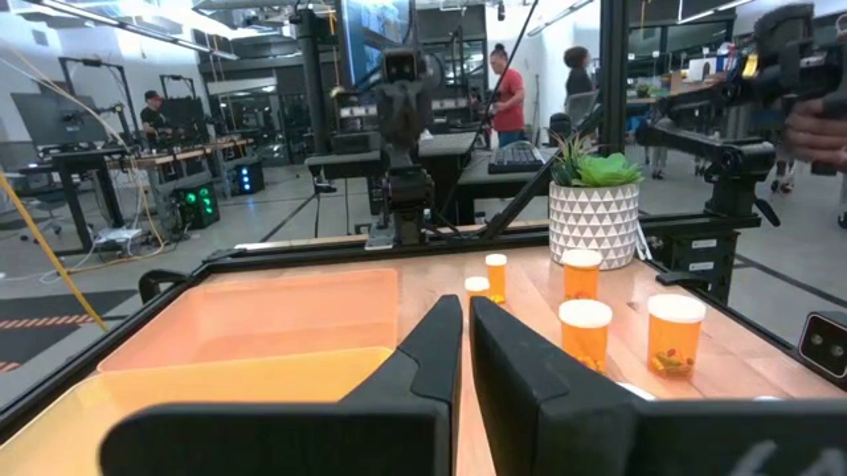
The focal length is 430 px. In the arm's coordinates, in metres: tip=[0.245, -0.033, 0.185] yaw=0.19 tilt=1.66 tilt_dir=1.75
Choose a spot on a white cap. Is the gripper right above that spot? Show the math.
White cap: pixel (584, 312)
Going straight down, the gripper lands: below the picture
Gap right in the picture ≈ 0.119 m
Gap up in the picture ≈ 0.249 m
Picture right, in the arm's axes = (cos(yaw), sin(yaw)) = (cos(0.19), sin(0.19)) = (0.982, 0.189)
Picture up, in the arm's axes = (-sin(yaw), cos(yaw)) = (-0.189, 0.982)
Move = gap right · picture right + gap up · picture up = 0.119 · (0.982, 0.189) + 0.249 · (-0.189, 0.982) = (0.070, 0.267) m
New position = tip + move = (0.245, -0.033) + (0.070, 0.267) = (0.315, 0.234) m
Distance to move = √(0.070² + 0.267²) = 0.276 m
Lined up (within 0.02 m)? 0.276 ≥ 0.02, so no
